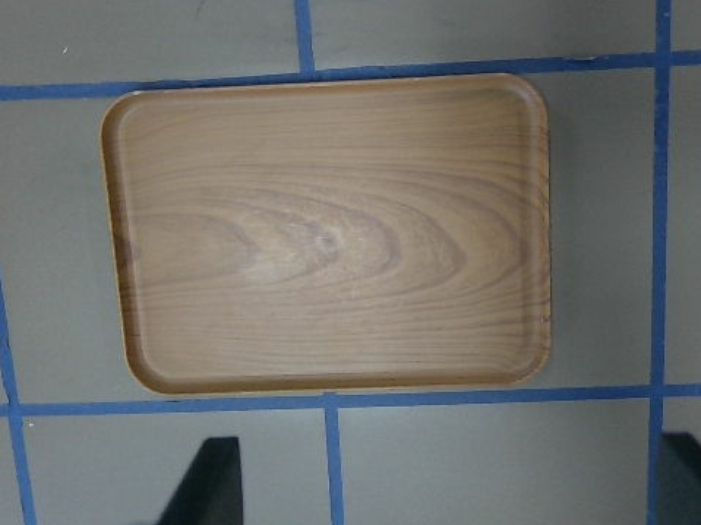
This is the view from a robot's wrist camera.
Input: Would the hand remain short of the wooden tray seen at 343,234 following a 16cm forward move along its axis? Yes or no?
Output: yes
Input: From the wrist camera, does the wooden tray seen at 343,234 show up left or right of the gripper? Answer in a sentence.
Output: In the photo, the wooden tray seen at 343,234 is found to the left of the gripper.
